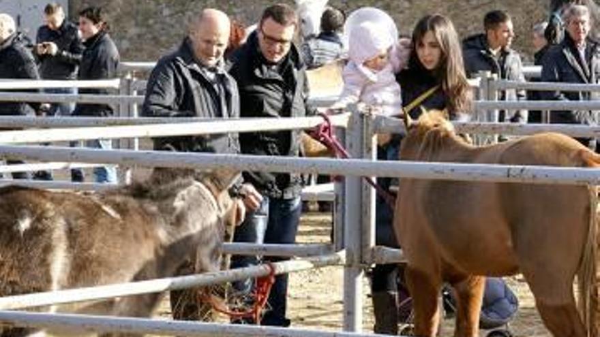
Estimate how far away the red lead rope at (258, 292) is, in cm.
1076.9
